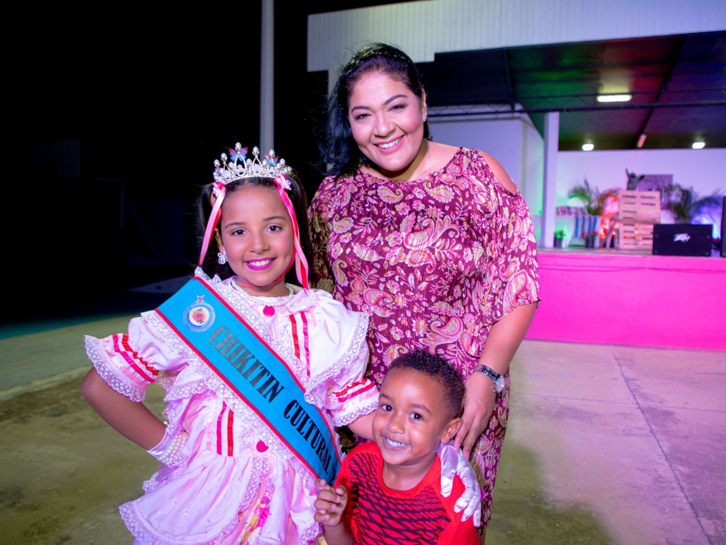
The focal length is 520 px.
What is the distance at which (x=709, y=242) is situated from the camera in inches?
224

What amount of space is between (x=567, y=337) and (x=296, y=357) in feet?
16.6

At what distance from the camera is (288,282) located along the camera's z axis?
152 cm

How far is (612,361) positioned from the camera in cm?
492

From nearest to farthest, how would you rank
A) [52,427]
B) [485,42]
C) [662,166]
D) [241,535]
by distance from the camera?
1. [241,535]
2. [52,427]
3. [485,42]
4. [662,166]

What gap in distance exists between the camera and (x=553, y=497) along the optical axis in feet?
8.34

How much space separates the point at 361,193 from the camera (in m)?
1.46

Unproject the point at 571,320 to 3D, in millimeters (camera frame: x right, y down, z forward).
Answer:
(2281, 521, 5657)

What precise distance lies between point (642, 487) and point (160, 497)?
2466 millimetres

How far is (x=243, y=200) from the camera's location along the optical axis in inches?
49.7

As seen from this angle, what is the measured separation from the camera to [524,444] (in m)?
3.15

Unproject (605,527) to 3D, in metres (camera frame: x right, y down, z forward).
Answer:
(1.07, 1.12, 2.28)

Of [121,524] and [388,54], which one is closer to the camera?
[388,54]

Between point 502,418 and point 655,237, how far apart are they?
5623 mm

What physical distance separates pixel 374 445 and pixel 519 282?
1.82ft

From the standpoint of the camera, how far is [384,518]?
3.87ft

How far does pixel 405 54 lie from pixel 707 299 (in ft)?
16.9

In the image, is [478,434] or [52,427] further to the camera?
[52,427]

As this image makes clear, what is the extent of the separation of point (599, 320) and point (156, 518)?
5360 mm

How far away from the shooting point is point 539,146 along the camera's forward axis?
45.1 feet

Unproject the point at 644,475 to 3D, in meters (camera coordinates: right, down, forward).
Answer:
(1.50, 1.08, 2.76)

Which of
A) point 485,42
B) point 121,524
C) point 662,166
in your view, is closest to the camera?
point 121,524

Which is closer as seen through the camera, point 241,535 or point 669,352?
point 241,535
